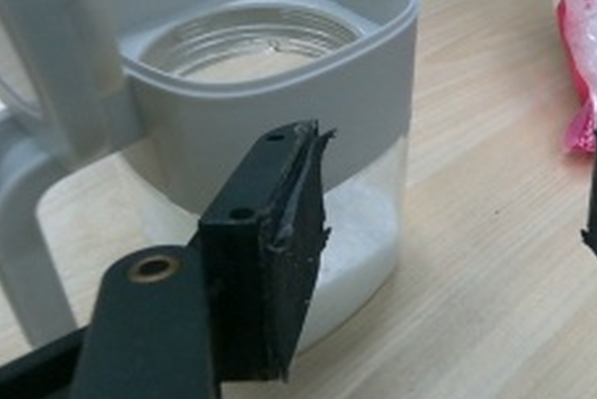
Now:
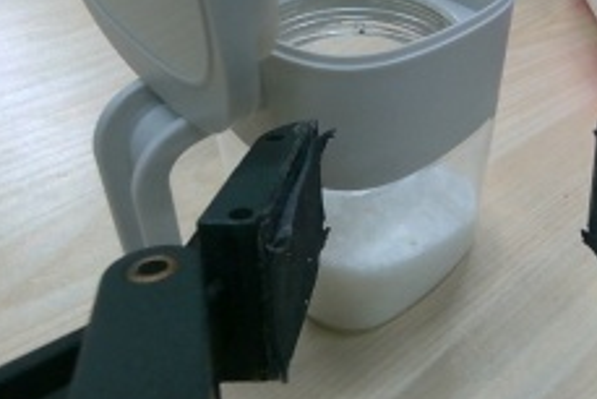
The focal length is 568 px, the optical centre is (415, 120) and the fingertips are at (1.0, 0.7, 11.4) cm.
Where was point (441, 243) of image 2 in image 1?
[361, 266]
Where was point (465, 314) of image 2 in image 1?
[387, 339]
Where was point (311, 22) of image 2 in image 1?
[220, 40]
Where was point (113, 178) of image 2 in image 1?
out of view
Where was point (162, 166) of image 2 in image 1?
[24, 205]
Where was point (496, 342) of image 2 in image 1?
[418, 368]
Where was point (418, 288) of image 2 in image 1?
[337, 314]
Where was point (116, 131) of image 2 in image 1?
out of view
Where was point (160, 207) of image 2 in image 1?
[23, 248]
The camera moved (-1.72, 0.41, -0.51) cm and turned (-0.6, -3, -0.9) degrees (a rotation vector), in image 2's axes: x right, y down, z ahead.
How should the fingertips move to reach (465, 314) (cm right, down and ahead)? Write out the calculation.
Same point in image 1: (387, 339)
Lens distortion: small
Corrected for the turn = (387, 339) rotated by (0.6, 3, 0.9) degrees = (413, 332)
Shift in x = 413 − 465 = -52 px
Pixels from centre = 413 − 415 = -2 px
Depth = (focal length × move right − pixels from centre × move ahead) / shift = (568 × (-1.72) − (-2) × (-0.51)) / (-52) = (-976.96 − 1.02) / (-52) = -977.98 / (-52) = 18.8 cm
Right of the camera = (x − centre x) × depth / focal length = (465 − 415) × 18.8 / 568 = 1.7 cm
Down from the camera = (y − centre y) × depth / focal length = (314 − 120) × 18.8 / 568 = 6.4 cm
Offset = (right, down, depth) − fingertips = (1.7, 6.4, 18.8) − (1.0, 0.7, 11.4) = (0.7, 5.7, 7.4) cm
If I closed now, would that point be between the fingertips? no
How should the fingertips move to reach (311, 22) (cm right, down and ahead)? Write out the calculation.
Same point in image 1: (220, 40)
Lens distortion: small
Corrected for the turn = (220, 40) rotated by (0.6, 3, 0.9) degrees = (254, 32)
Shift in x = 254 − 311 = -57 px
Pixels from centre = 254 − 415 = -161 px
Depth = (focal length × move right − pixels from centre × move ahead) / shift = (568 × (-1.72) − (-161) × (-0.51)) / (-57) = (-976.96 − 82.11) / (-57) = -1059.07 / (-57) = 18.6 cm
Right of the camera = (x − centre x) × depth / focal length = (311 − 415) × 18.6 / 568 = -3.4 cm
Down from the camera = (y − centre y) × depth / focal length = (22 − 120) × 18.6 / 568 = -3.2 cm
Offset = (right, down, depth) − fingertips = (-3.4, -3.2, 18.6) − (1.0, 0.7, 11.4) = (-4.4, -3.9, 7.2) cm
If I closed now, would that point be between the fingertips? no
